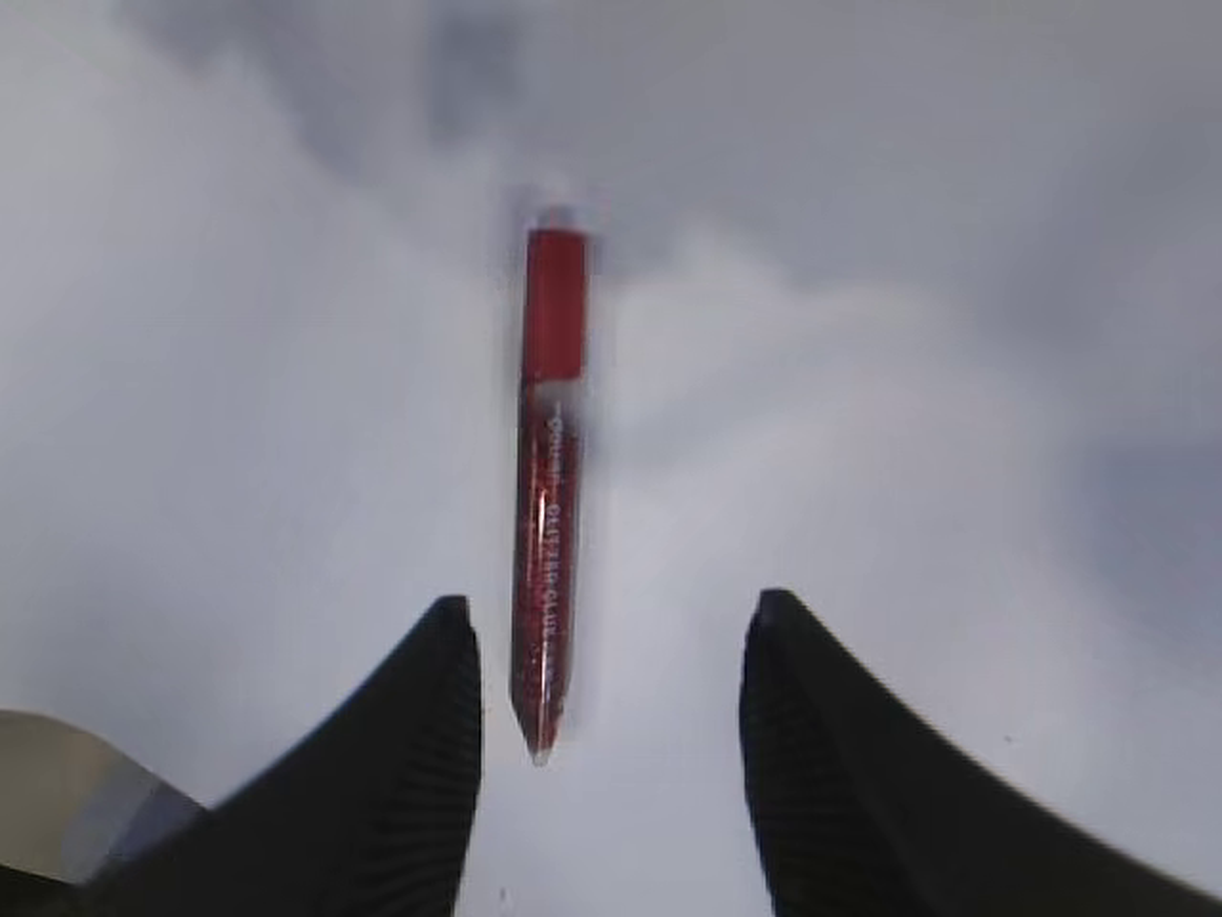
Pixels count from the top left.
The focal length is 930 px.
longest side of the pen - 14 cm
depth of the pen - 22 cm
